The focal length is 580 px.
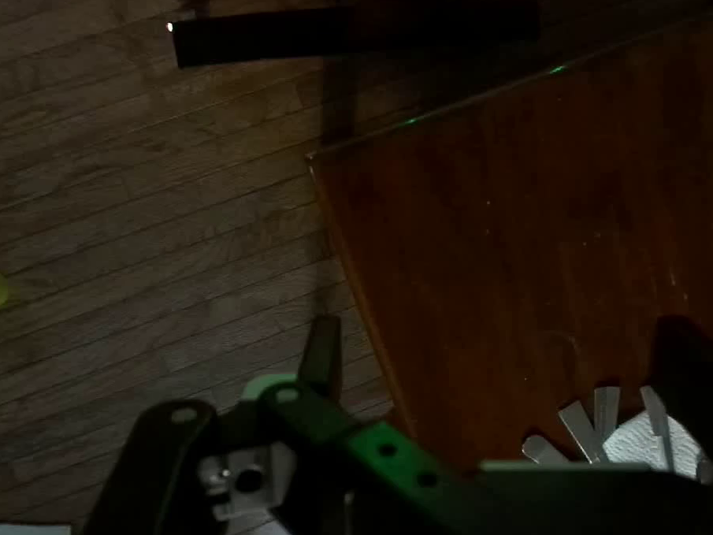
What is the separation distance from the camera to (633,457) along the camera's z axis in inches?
17.66

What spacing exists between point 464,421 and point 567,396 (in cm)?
8.2

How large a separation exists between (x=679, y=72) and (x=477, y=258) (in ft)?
0.628

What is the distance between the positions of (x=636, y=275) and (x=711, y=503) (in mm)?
384

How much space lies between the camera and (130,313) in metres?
0.433

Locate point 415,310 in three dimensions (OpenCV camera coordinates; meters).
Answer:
(0.042, 0.030, 0.411)

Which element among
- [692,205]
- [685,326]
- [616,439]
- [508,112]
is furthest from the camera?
[616,439]

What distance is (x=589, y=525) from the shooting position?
0.081m

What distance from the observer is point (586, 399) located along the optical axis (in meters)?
0.438

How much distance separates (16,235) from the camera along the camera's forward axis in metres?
0.414

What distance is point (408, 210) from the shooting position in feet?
1.297

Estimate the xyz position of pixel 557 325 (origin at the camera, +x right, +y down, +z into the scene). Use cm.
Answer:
(15.0, 4.4, 42.3)

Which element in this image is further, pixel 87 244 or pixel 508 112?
pixel 87 244

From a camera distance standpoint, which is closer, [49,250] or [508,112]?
[508,112]

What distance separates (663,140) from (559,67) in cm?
9.4

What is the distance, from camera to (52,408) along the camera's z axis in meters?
0.442

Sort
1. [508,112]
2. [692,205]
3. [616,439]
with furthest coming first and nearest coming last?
[616,439], [692,205], [508,112]

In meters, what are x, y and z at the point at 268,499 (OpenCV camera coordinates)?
(-0.017, 0.046, 0.116)

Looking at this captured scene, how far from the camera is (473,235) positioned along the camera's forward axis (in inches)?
15.88

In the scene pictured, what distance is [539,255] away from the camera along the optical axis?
41.1 centimetres

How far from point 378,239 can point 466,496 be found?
324 millimetres

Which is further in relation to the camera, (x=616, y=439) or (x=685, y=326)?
(x=616, y=439)
